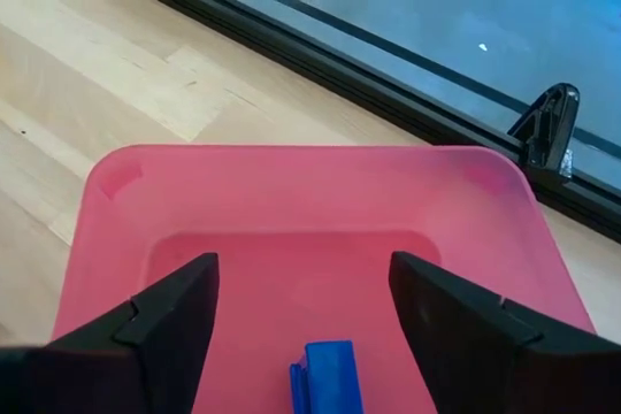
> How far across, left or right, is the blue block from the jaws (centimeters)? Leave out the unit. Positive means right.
0.6
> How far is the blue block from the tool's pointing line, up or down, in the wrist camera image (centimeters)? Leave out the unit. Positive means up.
-4.0
